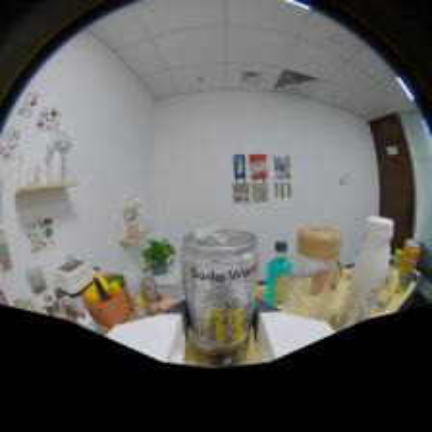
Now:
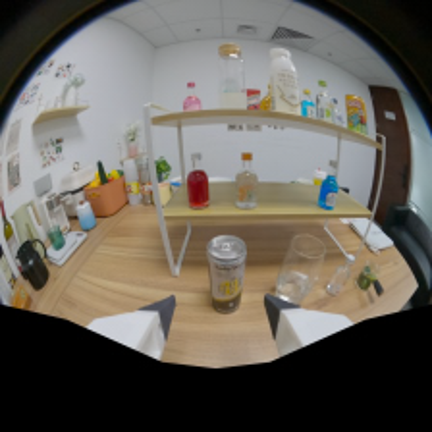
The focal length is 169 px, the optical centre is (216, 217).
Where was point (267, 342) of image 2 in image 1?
out of view
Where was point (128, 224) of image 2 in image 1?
hidden
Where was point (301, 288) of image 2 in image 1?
out of view
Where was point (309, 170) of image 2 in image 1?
hidden
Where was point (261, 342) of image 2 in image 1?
out of view
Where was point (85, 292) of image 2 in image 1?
out of view
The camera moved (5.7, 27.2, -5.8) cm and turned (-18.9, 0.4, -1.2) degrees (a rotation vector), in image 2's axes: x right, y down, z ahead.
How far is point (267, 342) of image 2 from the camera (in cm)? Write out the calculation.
Match in image 1: out of view, so can't triangulate
Estimated depth ≈ 21.4 cm
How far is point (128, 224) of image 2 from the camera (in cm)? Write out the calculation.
Match in image 1: hidden, so can't triangulate
Estimated depth ≈ 58.6 cm
